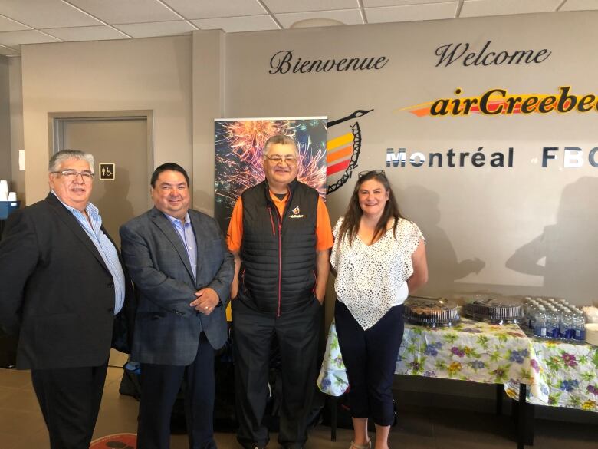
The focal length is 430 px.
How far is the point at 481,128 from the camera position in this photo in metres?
3.04

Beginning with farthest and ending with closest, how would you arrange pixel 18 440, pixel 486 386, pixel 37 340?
1. pixel 486 386
2. pixel 18 440
3. pixel 37 340

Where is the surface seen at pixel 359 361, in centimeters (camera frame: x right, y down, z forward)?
(31, 70, 223)

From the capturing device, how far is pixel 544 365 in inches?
94.8

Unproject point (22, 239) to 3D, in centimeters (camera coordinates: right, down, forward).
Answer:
(-107, 6, 168)

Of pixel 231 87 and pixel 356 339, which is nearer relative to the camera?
pixel 356 339

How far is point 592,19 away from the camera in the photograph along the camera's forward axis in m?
2.84

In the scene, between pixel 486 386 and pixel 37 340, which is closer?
pixel 37 340

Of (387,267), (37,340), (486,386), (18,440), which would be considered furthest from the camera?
(486,386)

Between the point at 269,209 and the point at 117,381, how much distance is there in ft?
6.97

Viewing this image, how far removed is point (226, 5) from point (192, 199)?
1.43 m

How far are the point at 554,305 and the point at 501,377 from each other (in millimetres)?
634

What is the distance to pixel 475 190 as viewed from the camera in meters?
3.07

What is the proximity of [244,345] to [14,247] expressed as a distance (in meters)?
1.17

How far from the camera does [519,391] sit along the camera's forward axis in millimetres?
2426

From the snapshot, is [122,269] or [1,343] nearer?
[122,269]

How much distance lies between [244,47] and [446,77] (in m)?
1.53

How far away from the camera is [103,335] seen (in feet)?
6.09

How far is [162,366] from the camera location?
79.9 inches

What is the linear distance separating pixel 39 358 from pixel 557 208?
313 cm

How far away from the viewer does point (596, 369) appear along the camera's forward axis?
2.35m

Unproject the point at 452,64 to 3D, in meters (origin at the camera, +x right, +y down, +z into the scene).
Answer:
(1.08, -1.12, 3.05)

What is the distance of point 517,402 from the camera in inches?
110
